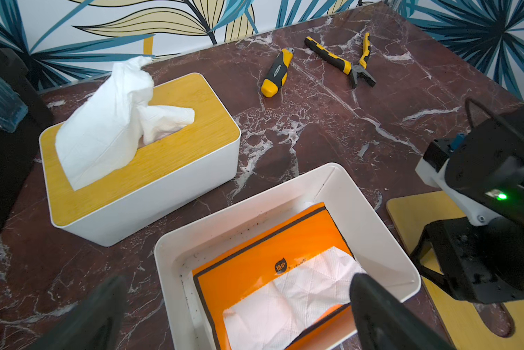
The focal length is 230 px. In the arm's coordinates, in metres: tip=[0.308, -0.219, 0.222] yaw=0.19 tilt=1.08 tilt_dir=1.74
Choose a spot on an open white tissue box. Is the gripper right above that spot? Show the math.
Open white tissue box: pixel (163, 269)
Where the gripper would land: (229, 306)
Gap right in the image: about -0.062 m
Gap up in the image: about 0.028 m
Image right, in the arm's axes = (cos(yaw), sin(yaw)) = (cos(0.19), sin(0.19)) = (0.982, 0.189)
Image up, in the arm's axes = (-sin(yaw), cos(yaw)) = (-0.189, 0.982)
Move = gap right * image right + gap up * image up = -0.062 * (0.982, 0.189) + 0.028 * (-0.189, 0.982) = (-0.066, 0.016) m
Target = tip + move = (0.308, -0.219) + (-0.066, 0.016) = (0.242, -0.203) m
Distance to move = sqrt((-0.066)^2 + 0.016^2) = 0.068 m
Lined up (within 0.02 m)? 0.068 >= 0.02, so no
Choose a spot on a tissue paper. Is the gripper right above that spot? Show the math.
Tissue paper: pixel (268, 279)
Where the gripper would land: (229, 306)
Gap right in the image: about 0.035 m
Gap up in the image: about 0.020 m
Image right, in the arm's axes = (cos(yaw), sin(yaw)) = (cos(0.19), sin(0.19)) = (0.982, 0.189)
Image up, in the arm's axes = (-sin(yaw), cos(yaw)) = (-0.189, 0.982)
Move = gap right * image right + gap up * image up = 0.035 * (0.982, 0.189) + 0.020 * (-0.189, 0.982) = (0.031, 0.026) m
Target = tip + move = (0.308, -0.219) + (0.031, 0.026) = (0.339, -0.193) m
Distance to move = sqrt(0.031^2 + 0.026^2) = 0.040 m
Lined up (within 0.02 m)? 0.040 >= 0.02, so no
